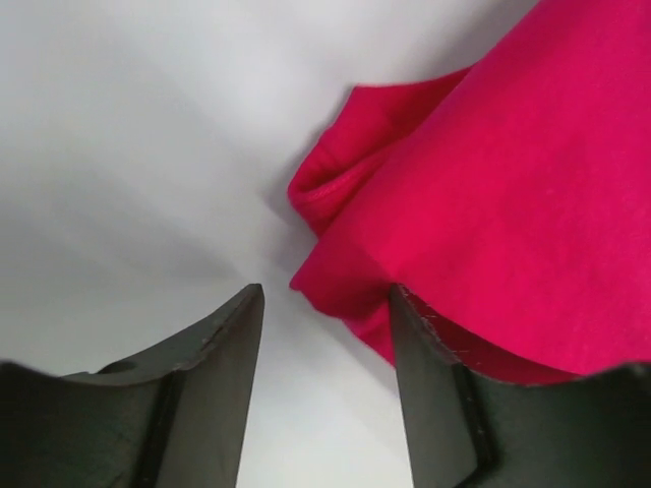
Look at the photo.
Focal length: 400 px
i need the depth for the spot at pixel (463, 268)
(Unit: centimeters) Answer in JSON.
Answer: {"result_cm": 14.9}
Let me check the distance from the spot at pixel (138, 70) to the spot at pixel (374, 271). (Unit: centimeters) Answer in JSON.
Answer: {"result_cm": 11.0}
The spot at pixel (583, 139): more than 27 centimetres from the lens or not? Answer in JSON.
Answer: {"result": false}
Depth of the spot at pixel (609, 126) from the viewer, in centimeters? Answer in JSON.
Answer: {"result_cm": 15.3}
